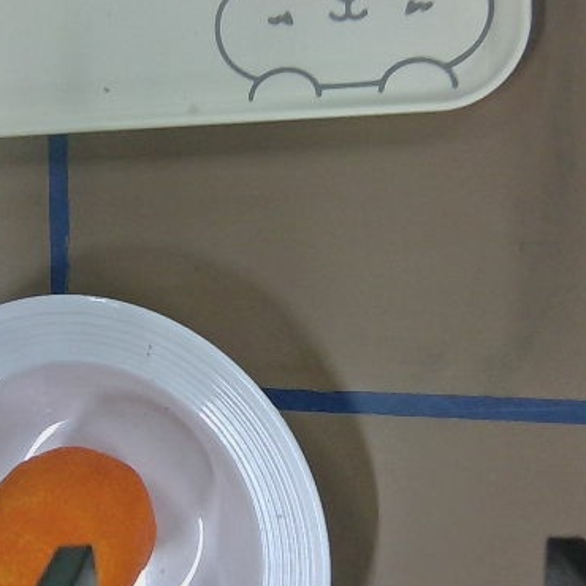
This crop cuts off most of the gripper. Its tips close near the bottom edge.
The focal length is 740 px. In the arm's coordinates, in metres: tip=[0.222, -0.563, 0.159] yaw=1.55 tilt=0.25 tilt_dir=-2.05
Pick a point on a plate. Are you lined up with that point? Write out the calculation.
Plate: pixel (41, 372)
Spot straight below the gripper: (376, 424)
Error right in the image ≈ -0.144 m
Error up in the image ≈ 0.024 m
Image right, in the arm's axes = (cos(yaw), sin(yaw)) = (cos(1.55), sin(1.55)) = (0.021, 1.000)
Image up, in the arm's axes = (-sin(yaw), cos(yaw)) = (-1.000, 0.021)
Move = error right × image right + error up × image up = -0.144 × (0.021, 1.000) + 0.024 × (-1.000, 0.021) = (-0.027, -0.143) m
New position = tip + move = (0.222, -0.563) + (-0.027, -0.143) = (0.195, -0.706) m
Length of the move = √((-0.027)² + (-0.143)²) = 0.146 m
Lined up (within 0.02 m)? 0.146 ≥ 0.02, so no
